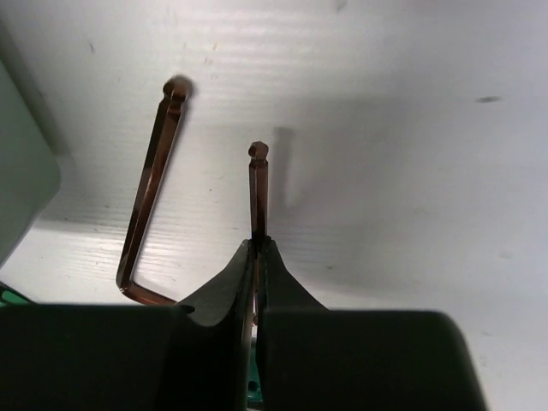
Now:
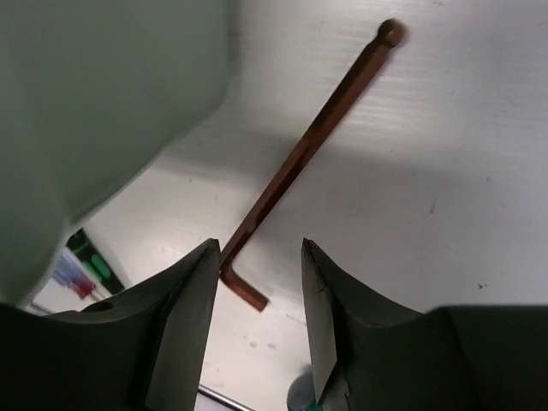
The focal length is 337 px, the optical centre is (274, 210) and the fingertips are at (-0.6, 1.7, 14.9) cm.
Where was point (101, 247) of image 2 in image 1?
[16, 286]
